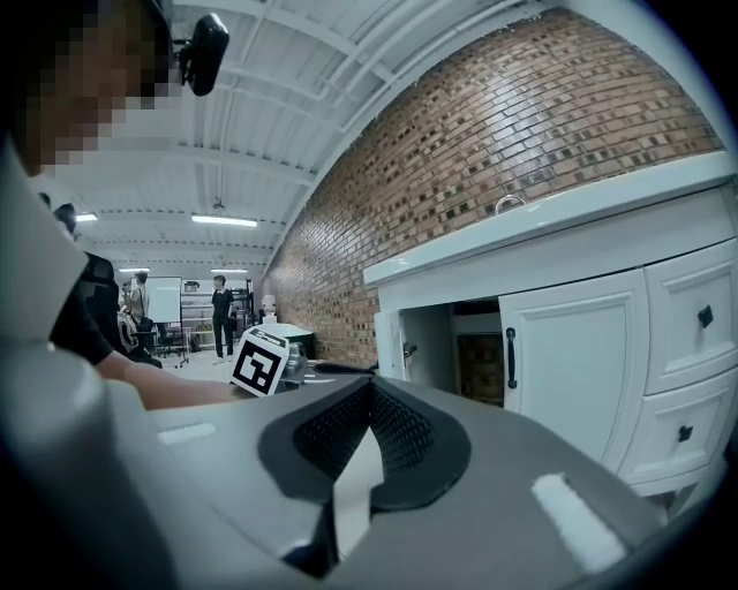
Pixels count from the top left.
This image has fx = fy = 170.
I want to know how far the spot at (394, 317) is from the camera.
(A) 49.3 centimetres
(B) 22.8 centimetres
A
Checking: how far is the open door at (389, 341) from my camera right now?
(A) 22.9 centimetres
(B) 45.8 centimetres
B
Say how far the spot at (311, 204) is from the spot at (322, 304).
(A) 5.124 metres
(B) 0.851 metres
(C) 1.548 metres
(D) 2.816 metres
C
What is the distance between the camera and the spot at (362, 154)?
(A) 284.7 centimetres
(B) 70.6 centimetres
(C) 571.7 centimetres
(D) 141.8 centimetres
D
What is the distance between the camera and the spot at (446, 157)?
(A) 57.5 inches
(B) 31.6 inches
B
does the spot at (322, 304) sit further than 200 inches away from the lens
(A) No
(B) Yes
A
